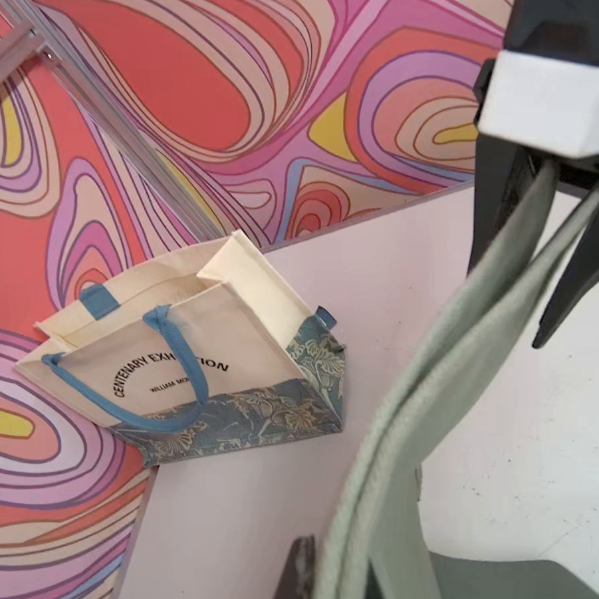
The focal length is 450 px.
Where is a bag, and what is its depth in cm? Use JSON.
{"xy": [191, 354], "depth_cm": 47.6}
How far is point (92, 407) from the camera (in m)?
0.603
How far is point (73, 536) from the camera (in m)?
0.590
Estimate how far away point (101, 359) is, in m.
0.524
